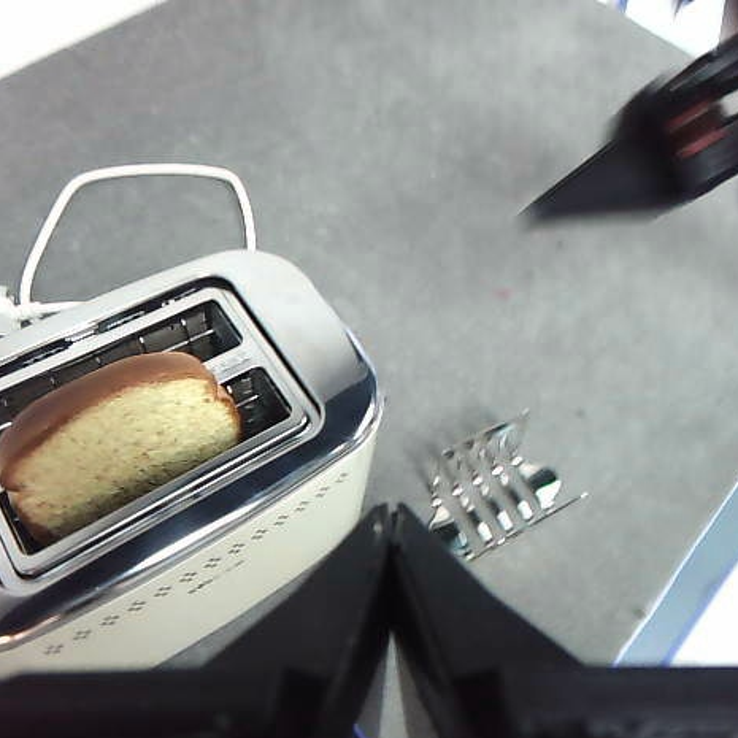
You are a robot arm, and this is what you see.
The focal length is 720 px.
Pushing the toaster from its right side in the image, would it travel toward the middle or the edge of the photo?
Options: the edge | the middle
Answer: the edge
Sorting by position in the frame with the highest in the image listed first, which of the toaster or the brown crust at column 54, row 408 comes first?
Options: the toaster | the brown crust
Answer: the brown crust
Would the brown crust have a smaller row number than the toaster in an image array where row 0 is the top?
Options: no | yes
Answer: yes
